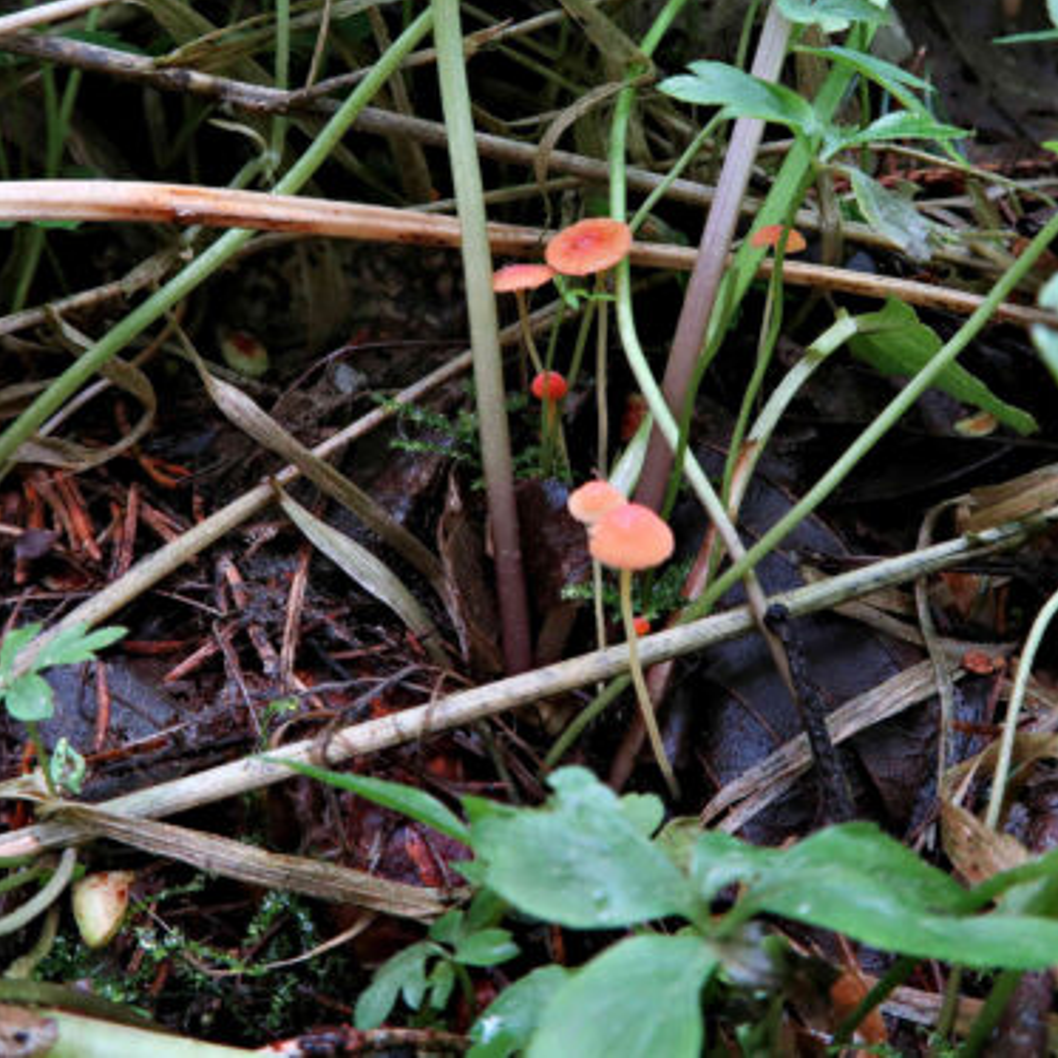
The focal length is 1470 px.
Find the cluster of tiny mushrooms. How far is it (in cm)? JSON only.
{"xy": [605, 500], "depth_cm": 24.4}
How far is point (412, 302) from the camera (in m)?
0.349
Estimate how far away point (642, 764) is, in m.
0.266
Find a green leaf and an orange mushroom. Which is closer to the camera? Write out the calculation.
Green leaf: pixel (886, 897), depth ≈ 17.8 cm
Orange mushroom: pixel (631, 557), depth ≈ 22.5 cm
Comparison: 17.8 < 22.5
Answer: green leaf
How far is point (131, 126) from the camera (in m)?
0.359
